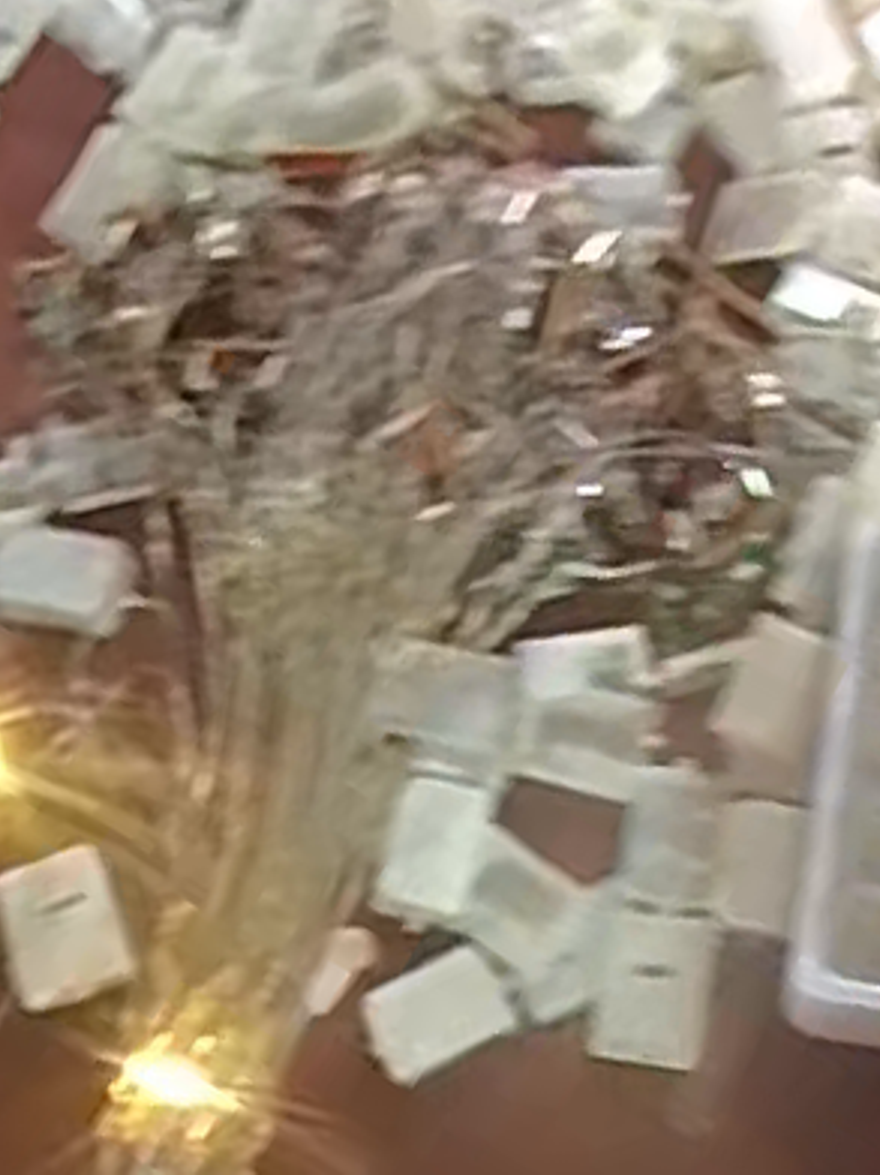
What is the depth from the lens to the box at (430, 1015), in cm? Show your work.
Edges: (369, 1049), (503, 978)
Real size parallel to the image plane ≈ 2.8 cm
Apparent size = √((503 − 369)² + (1049 − 978)²) = 152 px
Focal length ≈ 1700 px
Depth = focal length × real size / apparent size = 1700 × 2.8 / 152 = 31.3 cm
